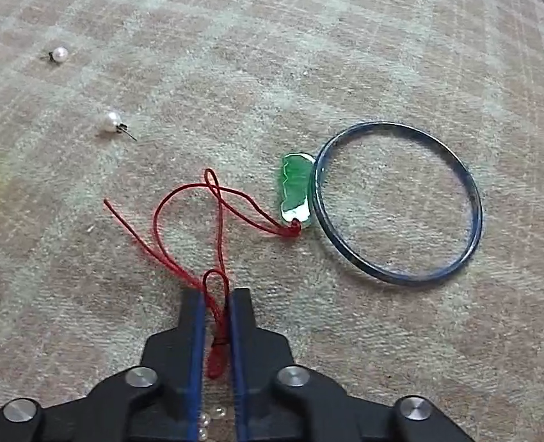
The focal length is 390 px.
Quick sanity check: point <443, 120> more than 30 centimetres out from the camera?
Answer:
nope
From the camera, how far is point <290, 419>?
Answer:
roughly 7.5 centimetres
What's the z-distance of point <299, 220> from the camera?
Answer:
roughly 13.7 centimetres
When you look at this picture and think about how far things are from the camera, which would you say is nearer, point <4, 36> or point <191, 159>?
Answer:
point <191, 159>
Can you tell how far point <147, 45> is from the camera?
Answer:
roughly 17.6 centimetres
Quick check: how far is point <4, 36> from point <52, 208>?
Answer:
roughly 14.2 centimetres
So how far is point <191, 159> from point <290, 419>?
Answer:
roughly 10.3 centimetres
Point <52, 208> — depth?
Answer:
roughly 13.6 centimetres
